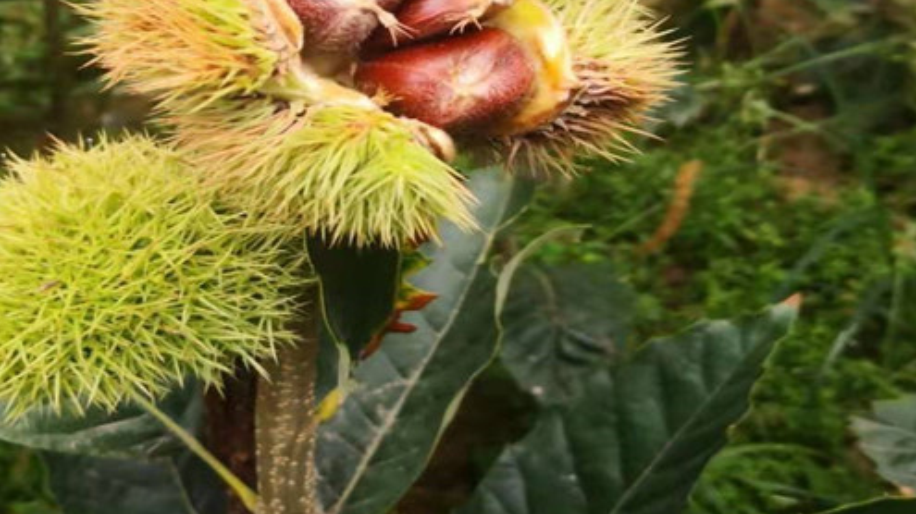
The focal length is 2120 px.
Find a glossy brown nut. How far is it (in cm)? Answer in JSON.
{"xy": [452, 80], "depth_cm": 33.2}
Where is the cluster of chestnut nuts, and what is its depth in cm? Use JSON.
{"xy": [424, 10], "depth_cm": 33.5}
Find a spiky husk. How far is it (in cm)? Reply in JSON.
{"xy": [108, 281], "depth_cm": 34.5}
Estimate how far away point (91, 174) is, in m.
0.35
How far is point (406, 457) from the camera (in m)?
0.45
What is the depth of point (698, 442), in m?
0.45
